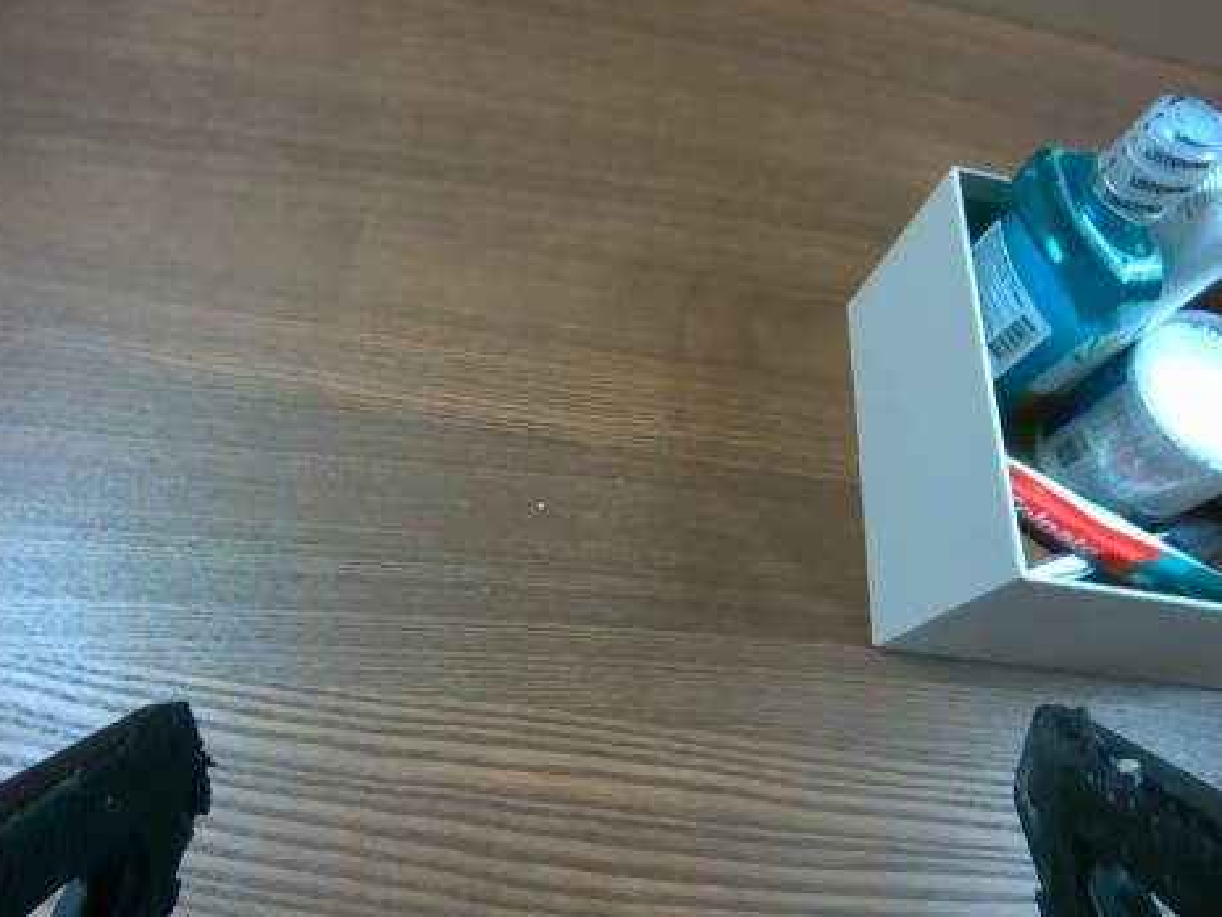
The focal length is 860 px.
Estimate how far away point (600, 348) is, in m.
0.405
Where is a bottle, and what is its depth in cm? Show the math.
Location: (1070, 269)
Endpoints: (1004, 198), (1160, 290)
Size in pixels = sqrt((1160 - 1004)^2 + (290 - 198)^2) = 181 px
Actual size ≈ 7.2 cm
Depth = focal length * actual size / size in pixels = 860 * 7.2 / 181 = 34.2 cm
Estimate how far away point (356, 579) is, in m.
0.334
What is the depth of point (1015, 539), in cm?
28.0
